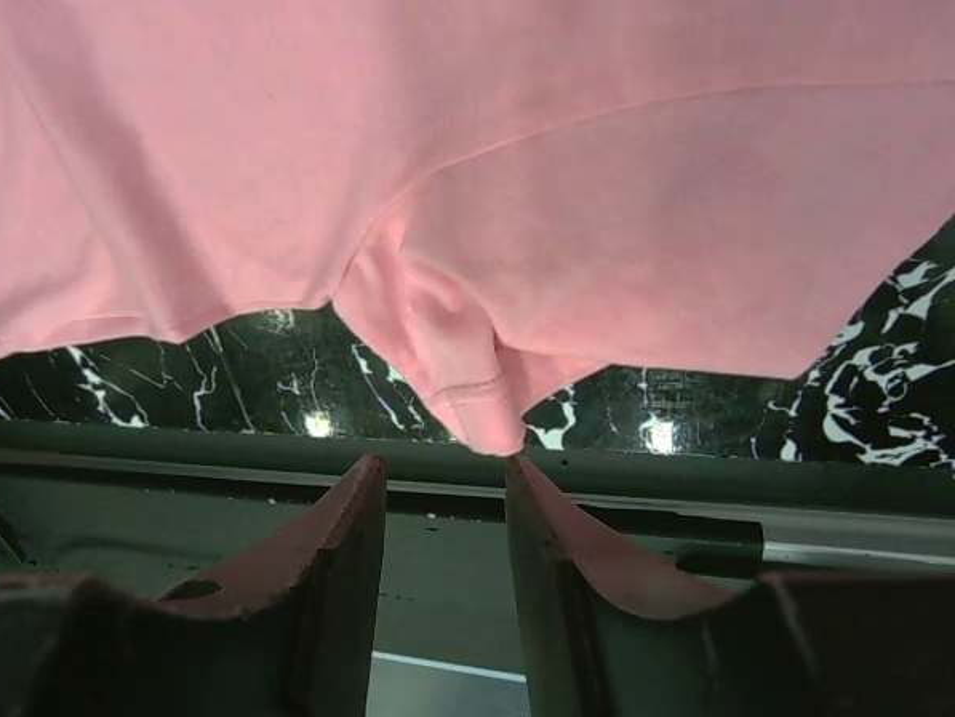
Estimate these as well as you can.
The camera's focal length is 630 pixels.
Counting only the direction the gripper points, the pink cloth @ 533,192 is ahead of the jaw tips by 0.09 m.
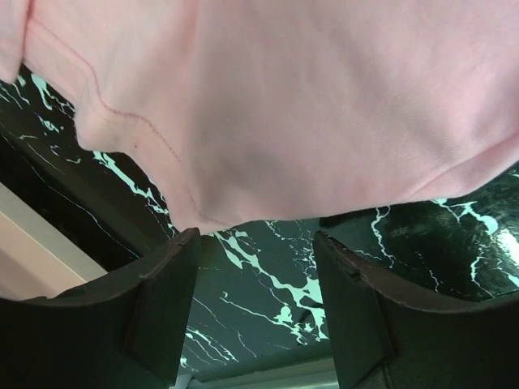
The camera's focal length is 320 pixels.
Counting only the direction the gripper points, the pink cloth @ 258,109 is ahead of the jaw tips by 0.03 m.
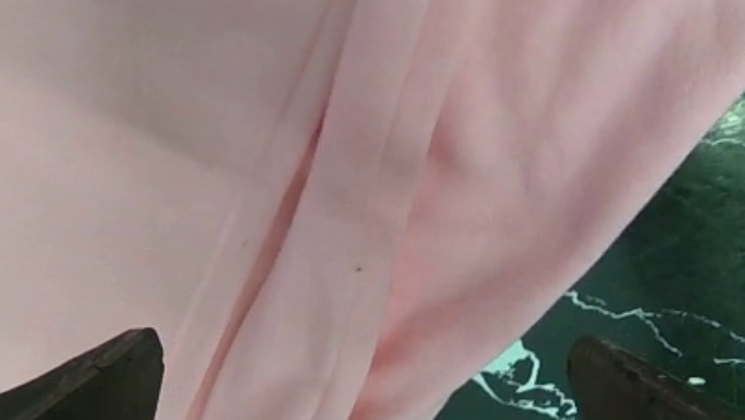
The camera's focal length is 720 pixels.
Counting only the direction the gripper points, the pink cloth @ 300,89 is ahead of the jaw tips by 0.06 m.
